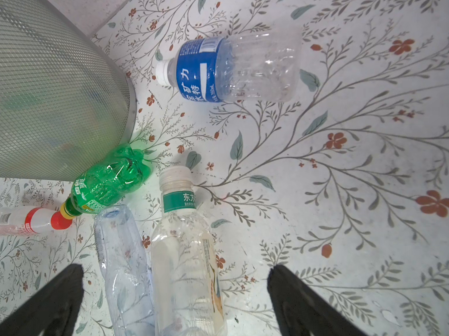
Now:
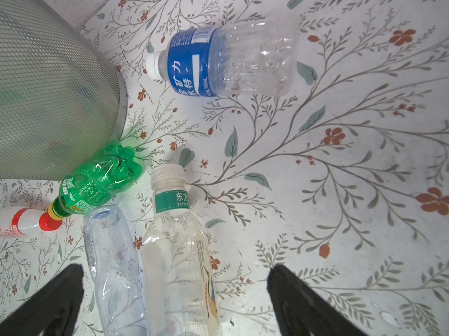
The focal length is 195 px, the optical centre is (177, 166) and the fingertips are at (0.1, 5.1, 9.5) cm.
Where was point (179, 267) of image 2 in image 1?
[186, 265]
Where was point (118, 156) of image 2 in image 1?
[128, 158]
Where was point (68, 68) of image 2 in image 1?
[83, 75]
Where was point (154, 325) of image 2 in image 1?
[162, 321]
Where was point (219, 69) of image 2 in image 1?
[225, 76]
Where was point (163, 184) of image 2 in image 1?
[171, 185]
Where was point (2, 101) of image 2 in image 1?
[22, 106]
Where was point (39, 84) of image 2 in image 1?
[57, 90]
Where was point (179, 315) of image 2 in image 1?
[186, 312]
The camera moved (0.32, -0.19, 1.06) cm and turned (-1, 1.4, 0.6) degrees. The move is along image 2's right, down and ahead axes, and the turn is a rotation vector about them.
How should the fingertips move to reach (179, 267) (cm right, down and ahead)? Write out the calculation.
Same point in image 1: (186, 265)
Lens distortion: small
Corrected for the turn = (186, 265) rotated by (1, -1.4, -0.6) degrees = (182, 261)
Disparity in y = 261 - 267 = -6 px, too small to triangulate
Depth ≈ 17.6 cm
Right of the camera ≈ 0.3 cm
Down from the camera ≈ 8.5 cm
From the fingertips = (right, down, depth) - fingertips = (0.3, 8.5, 17.6) - (0.1, 5.1, 9.5) = (0.2, 3.4, 8.1) cm
Is that point where the fingertips would close? no
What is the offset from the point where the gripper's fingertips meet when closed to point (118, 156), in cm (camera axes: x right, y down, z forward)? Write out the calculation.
Same point in image 1: (128, 158)
Lens distortion: small
Corrected for the turn = (128, 158) rotated by (1, -1.4, -0.6) degrees = (123, 155)
Disparity in x = 123 - 118 = 5 px, too small to triangulate
Depth ≈ 24.6 cm
Right of the camera ≈ -7.4 cm
Down from the camera ≈ -1.1 cm
From the fingertips = (right, down, depth) - fingertips = (-7.4, -1.1, 24.6) - (0.1, 5.1, 9.5) = (-7.5, -6.2, 15.1) cm
Is that point where the fingertips would close? no
